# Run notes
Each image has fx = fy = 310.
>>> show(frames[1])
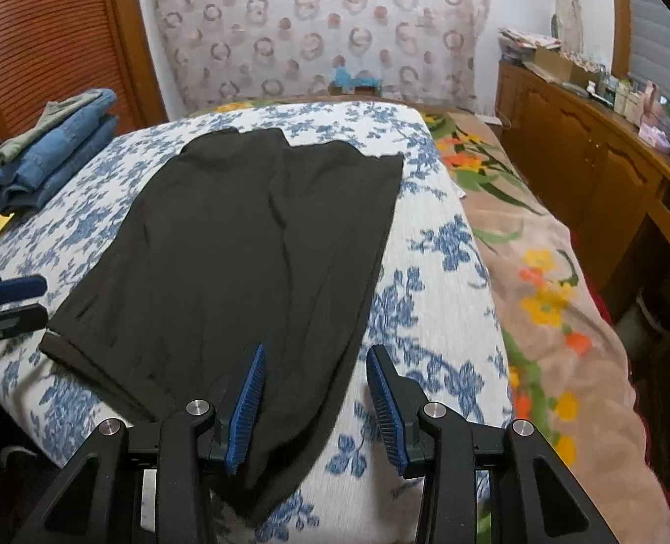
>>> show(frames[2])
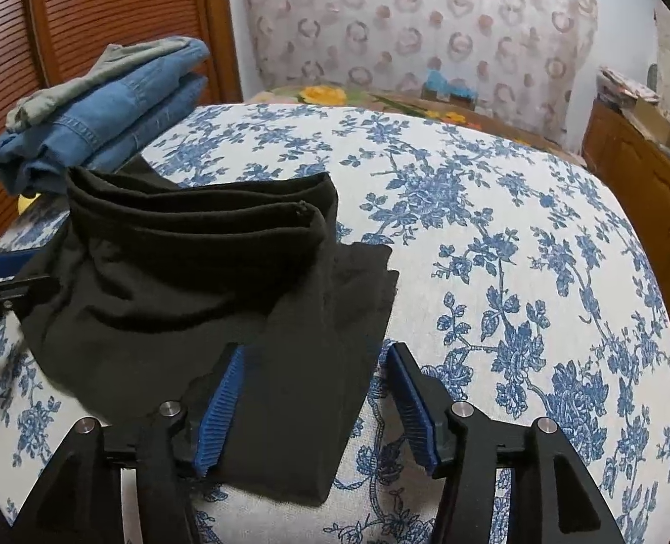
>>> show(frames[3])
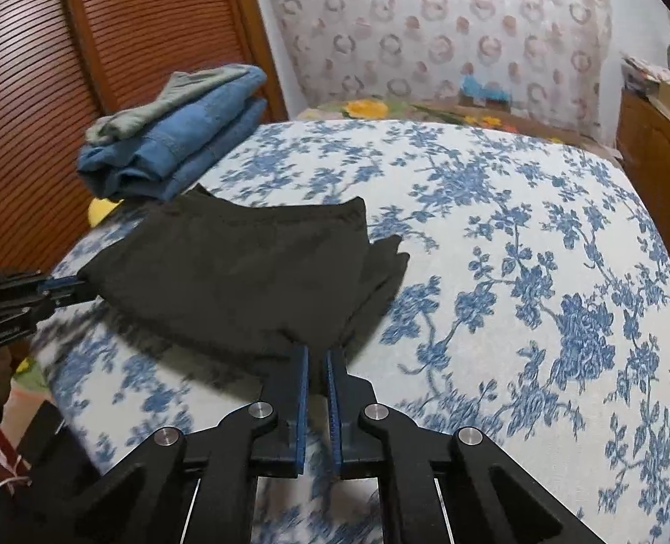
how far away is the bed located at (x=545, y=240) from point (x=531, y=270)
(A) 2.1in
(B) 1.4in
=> B
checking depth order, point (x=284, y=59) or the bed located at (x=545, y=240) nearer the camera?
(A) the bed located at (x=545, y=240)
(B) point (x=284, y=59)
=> A
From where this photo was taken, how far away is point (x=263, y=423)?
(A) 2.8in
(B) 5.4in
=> A
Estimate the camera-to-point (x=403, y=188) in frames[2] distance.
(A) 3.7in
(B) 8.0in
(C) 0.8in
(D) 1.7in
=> B
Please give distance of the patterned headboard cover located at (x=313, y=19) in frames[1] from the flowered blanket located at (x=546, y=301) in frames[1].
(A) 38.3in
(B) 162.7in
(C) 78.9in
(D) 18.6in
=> C
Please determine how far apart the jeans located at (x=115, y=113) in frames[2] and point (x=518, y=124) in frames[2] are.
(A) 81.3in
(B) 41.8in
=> A
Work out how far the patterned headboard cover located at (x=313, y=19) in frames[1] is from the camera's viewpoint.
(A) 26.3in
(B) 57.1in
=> B
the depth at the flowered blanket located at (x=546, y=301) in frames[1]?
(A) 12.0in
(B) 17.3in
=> B
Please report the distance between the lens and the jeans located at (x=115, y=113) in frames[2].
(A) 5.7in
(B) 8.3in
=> B
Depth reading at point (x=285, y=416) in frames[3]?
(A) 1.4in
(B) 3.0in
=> B
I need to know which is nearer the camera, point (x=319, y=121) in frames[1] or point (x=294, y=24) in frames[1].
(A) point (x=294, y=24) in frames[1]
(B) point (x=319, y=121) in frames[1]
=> B
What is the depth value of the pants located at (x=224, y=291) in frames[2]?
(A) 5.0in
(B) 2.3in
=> A
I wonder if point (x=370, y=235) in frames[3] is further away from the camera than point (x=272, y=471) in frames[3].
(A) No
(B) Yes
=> B
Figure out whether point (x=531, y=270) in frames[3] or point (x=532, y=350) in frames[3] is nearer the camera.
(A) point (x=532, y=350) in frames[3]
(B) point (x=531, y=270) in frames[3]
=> A
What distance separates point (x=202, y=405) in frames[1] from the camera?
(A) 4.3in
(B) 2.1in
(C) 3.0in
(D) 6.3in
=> C
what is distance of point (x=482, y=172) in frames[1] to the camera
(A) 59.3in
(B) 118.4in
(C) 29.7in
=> C
